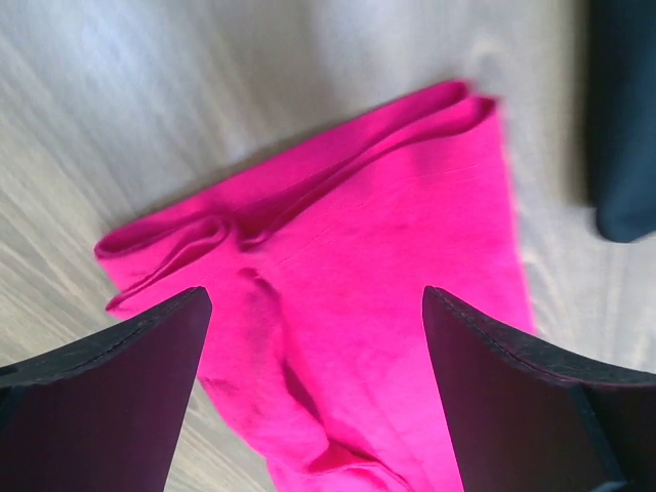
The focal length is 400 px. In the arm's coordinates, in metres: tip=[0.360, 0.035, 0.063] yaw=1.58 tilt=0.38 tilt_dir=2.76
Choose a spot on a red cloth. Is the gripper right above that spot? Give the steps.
Red cloth: pixel (315, 250)
Spot straight below the gripper: (303, 238)
Error right in the image: about 0.005 m
Error up in the image: about -0.008 m
Image right, in the arm's axes = (cos(yaw), sin(yaw)) = (cos(1.58), sin(1.58)) = (-0.009, 1.000)
Image up, in the arm's axes = (-sin(yaw), cos(yaw)) = (-1.000, -0.009)
Move = error right * image right + error up * image up = 0.005 * (-0.009, 1.000) + (-0.008) * (-1.000, -0.009) = (0.008, 0.005) m
Goal = tip + move = (0.360, 0.035) + (0.008, 0.005) = (0.368, 0.040) m
Length of the move = sqrt(0.008^2 + 0.005^2) = 0.009 m
Lined up (within 0.02 m)? 0.009 < 0.02, so yes
